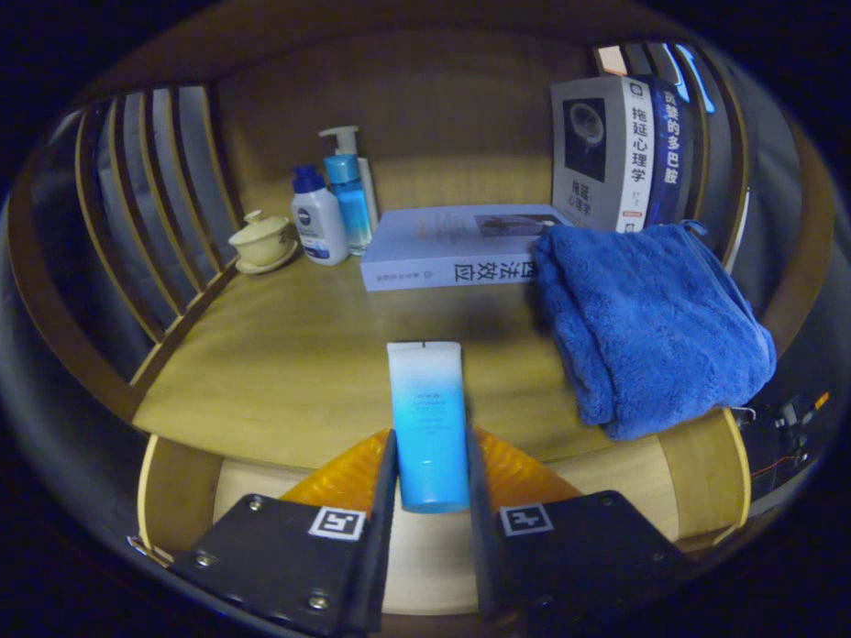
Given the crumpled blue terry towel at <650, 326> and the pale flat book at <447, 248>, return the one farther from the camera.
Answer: The pale flat book.
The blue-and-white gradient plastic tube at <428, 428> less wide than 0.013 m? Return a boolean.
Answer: False
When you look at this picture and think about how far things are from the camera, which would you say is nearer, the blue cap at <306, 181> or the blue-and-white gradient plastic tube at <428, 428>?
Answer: The blue-and-white gradient plastic tube.
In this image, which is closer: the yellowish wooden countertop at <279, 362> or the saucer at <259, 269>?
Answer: The yellowish wooden countertop.
